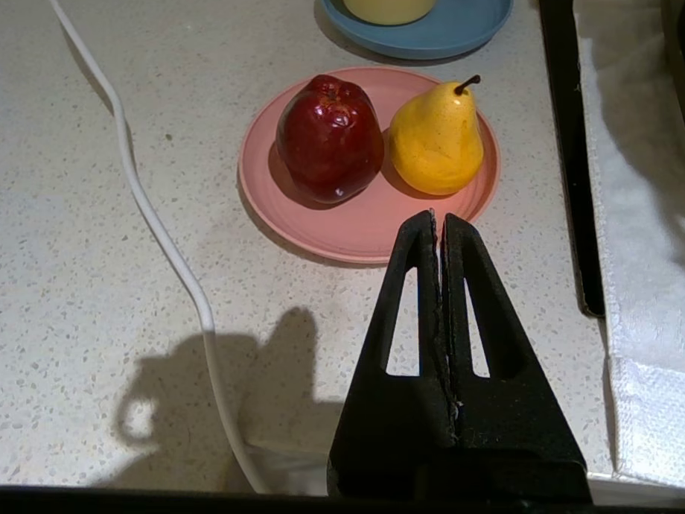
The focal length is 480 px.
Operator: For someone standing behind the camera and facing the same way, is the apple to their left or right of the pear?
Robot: left
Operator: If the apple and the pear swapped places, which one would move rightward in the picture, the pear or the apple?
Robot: the apple
